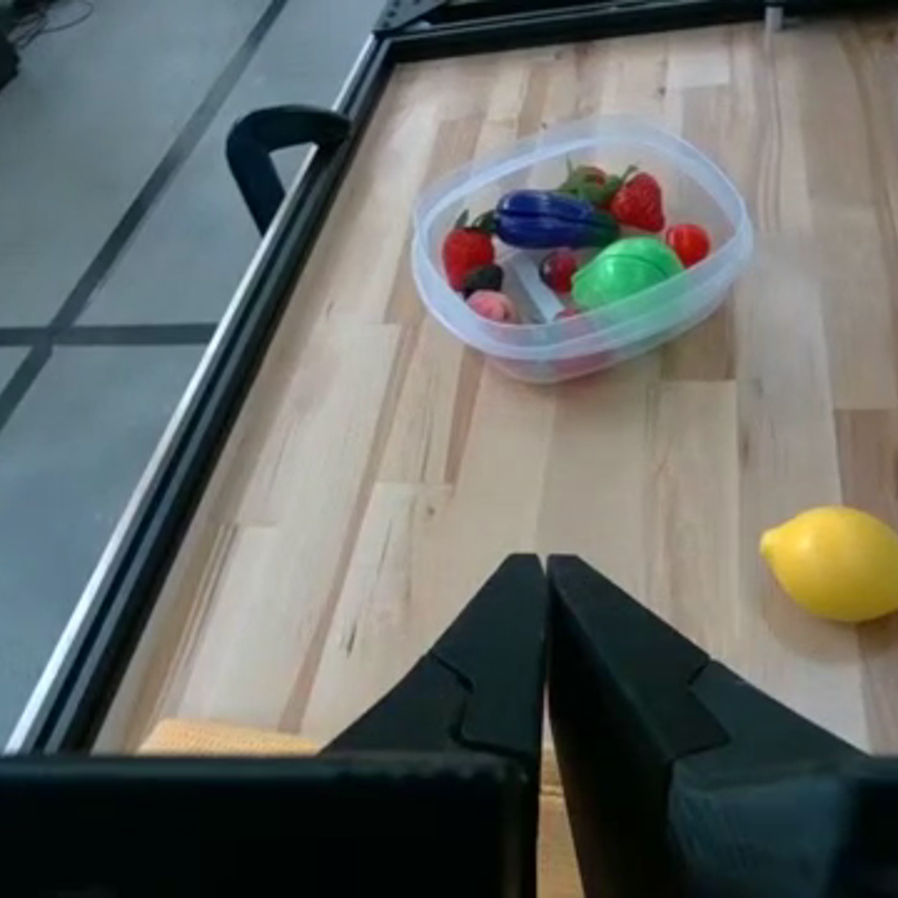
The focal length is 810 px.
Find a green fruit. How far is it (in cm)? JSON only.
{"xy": [634, 263], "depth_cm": 41.0}
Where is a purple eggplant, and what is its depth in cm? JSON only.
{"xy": [552, 220], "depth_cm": 46.2}
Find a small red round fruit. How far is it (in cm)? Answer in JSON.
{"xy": [684, 238], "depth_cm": 44.0}
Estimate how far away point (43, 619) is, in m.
1.489
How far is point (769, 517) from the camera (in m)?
0.359
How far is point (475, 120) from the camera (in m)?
0.622
